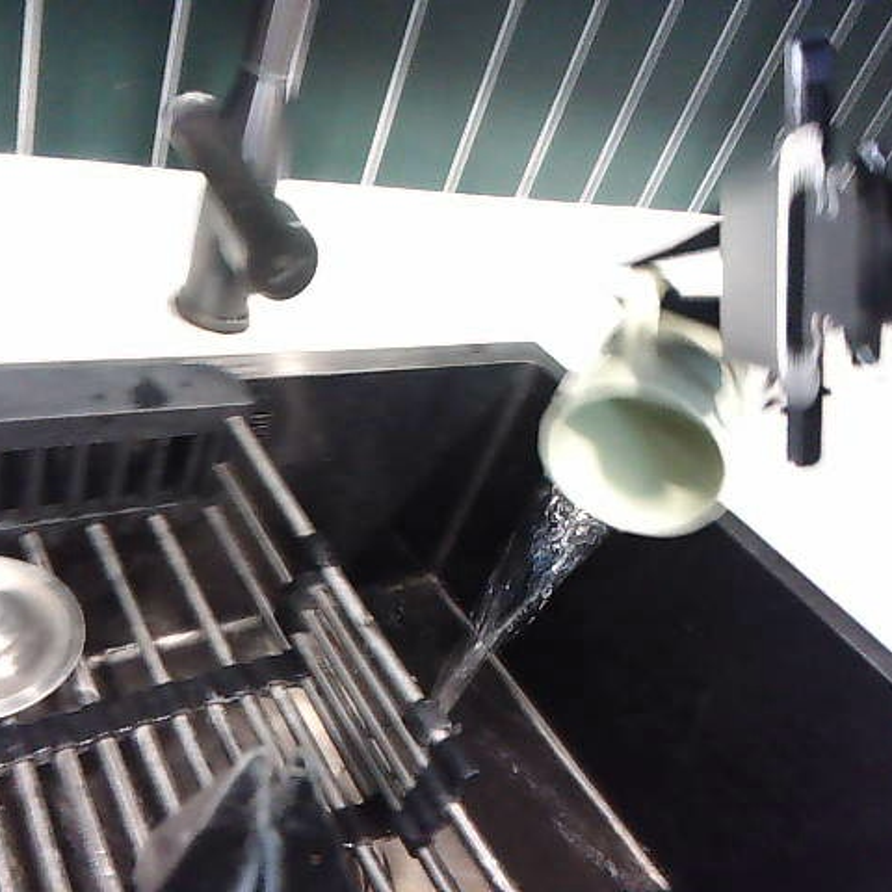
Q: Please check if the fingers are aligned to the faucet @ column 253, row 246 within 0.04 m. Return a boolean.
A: False
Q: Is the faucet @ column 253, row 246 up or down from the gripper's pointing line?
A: down
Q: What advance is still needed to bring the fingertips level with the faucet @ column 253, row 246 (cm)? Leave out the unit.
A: 33.1
